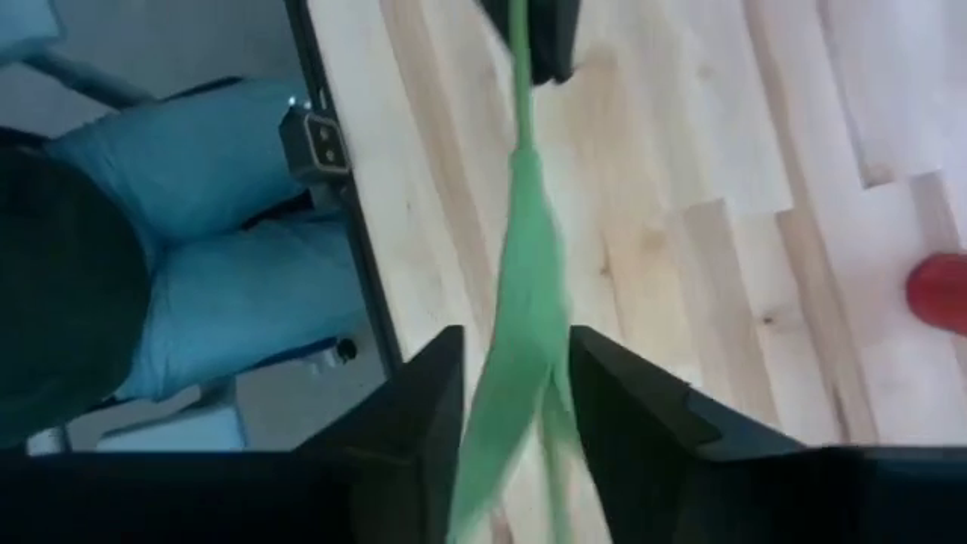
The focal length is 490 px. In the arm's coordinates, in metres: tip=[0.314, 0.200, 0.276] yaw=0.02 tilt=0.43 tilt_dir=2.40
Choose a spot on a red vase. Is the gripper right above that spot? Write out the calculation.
Red vase: pixel (939, 277)
Where the gripper would land: (531, 347)
Offset right in the image ≈ 0.200 m
Offset up in the image ≈ -0.002 m
Image right, in the arm's axes = (cos(yaw), sin(yaw)) = (cos(0.02), sin(0.02)) = (1.000, 0.020)
Image up, in the arm's axes = (-sin(yaw), cos(yaw)) = (-0.020, 1.000)
Move = offset right × image right + offset up × image up = 0.200 × (1.000, 0.020) + (-0.002) × (-0.020, 1.000) = (0.200, 0.002) m
New position = tip + move = (0.314, 0.200) + (0.200, 0.002) = (0.514, 0.202) m
Length of the move = √(0.200² + 0.002²) = 0.200 m
Lined up (within 0.02 m)? 0.200 ≥ 0.02, so no
